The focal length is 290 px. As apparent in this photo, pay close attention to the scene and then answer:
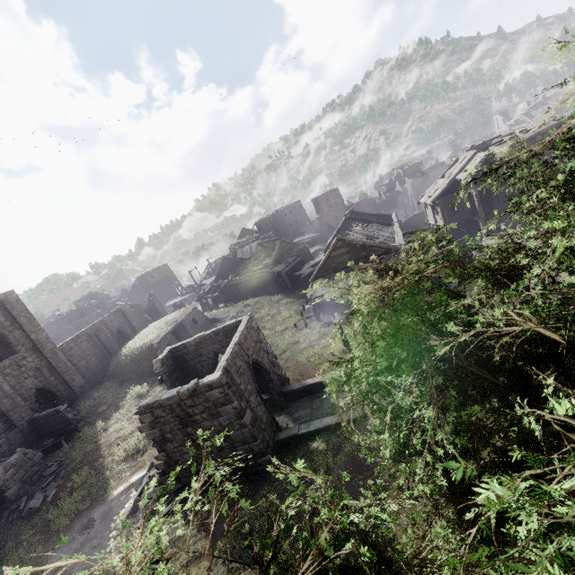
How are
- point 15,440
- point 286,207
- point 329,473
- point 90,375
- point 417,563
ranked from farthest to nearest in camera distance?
point 286,207
point 90,375
point 15,440
point 329,473
point 417,563

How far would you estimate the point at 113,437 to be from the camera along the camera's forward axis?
1936cm

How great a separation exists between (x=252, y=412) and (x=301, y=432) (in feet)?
7.99

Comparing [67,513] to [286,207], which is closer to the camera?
[67,513]

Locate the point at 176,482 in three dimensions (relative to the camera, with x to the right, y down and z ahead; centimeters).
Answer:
(-509, 893, 1320)

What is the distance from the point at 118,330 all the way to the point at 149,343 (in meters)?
9.40

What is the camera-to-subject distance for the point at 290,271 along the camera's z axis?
40.5 meters

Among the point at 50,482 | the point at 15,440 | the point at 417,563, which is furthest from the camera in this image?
the point at 15,440

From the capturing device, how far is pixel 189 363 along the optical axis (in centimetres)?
1772

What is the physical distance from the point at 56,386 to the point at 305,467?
25.1 m

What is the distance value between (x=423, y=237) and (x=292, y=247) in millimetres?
37015

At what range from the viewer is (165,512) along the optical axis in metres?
12.3

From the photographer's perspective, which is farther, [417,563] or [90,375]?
[90,375]

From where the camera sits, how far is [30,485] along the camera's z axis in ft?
54.1

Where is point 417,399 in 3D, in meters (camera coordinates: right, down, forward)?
(1.51, 1.30, 3.34)

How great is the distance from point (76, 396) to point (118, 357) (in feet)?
14.7

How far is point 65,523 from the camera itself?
14.1m

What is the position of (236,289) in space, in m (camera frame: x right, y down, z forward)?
(-7.73, 0.34, 43.78)

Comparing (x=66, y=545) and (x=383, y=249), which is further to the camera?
(x=383, y=249)

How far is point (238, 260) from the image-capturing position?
4969 cm

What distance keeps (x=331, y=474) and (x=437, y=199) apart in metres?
29.8

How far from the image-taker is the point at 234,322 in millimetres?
16391

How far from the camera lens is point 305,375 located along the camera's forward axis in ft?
62.9
